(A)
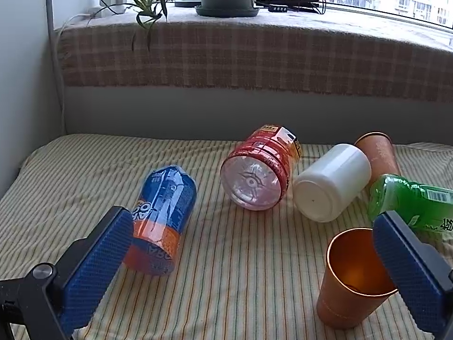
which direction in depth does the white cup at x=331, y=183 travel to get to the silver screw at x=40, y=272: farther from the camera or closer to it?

Closer.

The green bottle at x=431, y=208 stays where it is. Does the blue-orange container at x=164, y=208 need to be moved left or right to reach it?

Right.

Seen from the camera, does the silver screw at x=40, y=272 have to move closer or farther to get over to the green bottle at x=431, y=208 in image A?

Farther.

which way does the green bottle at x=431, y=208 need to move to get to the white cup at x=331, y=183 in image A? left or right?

Left.

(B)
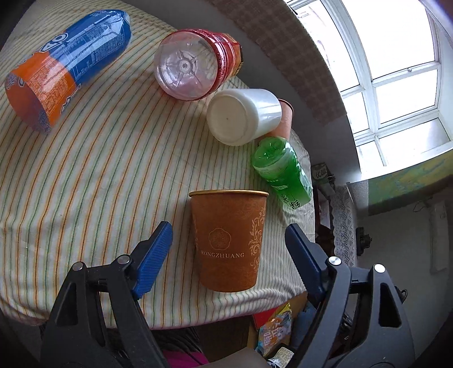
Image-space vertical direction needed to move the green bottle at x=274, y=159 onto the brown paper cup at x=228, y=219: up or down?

Down.

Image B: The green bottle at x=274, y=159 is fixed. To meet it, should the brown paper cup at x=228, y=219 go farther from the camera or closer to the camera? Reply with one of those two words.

Farther.

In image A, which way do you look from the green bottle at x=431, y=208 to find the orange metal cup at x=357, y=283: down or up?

Down.

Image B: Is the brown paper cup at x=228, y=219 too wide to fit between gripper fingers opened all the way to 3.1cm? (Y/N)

Y.

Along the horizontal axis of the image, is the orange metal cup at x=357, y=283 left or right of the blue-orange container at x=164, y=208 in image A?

Right.

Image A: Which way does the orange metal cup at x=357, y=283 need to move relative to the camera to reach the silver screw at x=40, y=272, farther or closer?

Closer.

